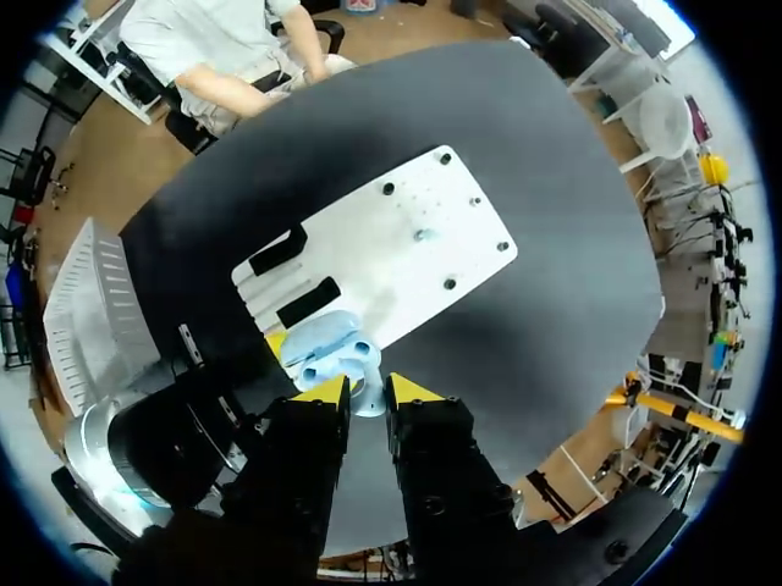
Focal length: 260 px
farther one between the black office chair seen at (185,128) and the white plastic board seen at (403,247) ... black office chair
